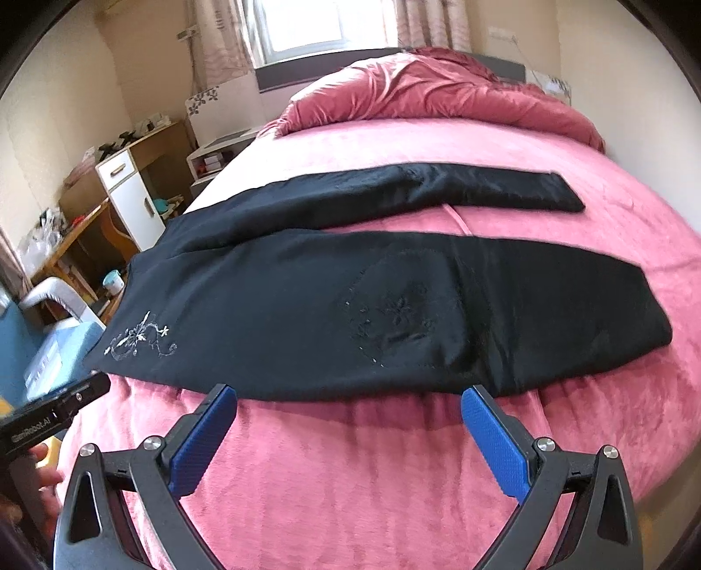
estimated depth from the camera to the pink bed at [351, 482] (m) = 0.150
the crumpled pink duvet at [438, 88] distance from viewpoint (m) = 0.771
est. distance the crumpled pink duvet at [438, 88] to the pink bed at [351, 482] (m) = 1.219
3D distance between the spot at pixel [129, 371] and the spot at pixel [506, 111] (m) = 1.364
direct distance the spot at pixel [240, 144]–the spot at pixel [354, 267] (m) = 1.673
